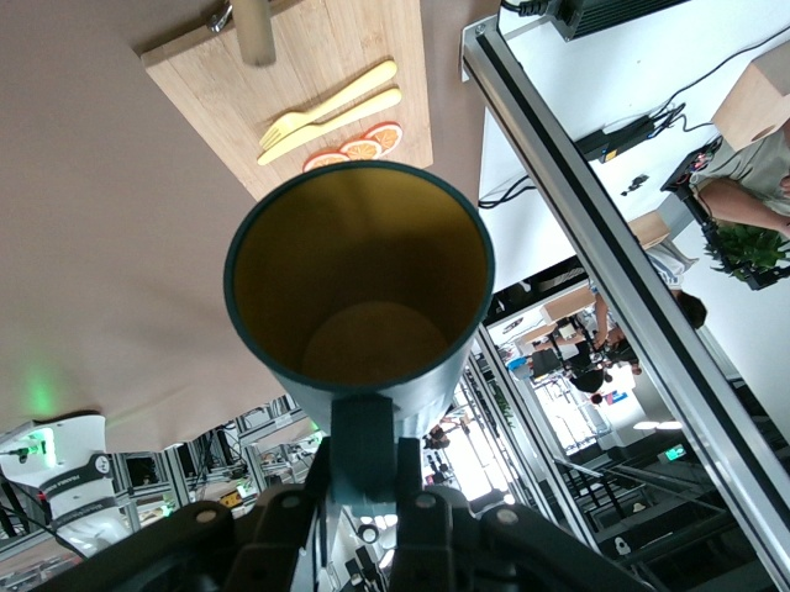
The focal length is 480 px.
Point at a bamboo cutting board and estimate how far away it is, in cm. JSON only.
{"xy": [330, 42], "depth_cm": 43.0}
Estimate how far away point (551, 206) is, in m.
0.472
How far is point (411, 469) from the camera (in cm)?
13.7
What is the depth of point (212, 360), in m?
1.074
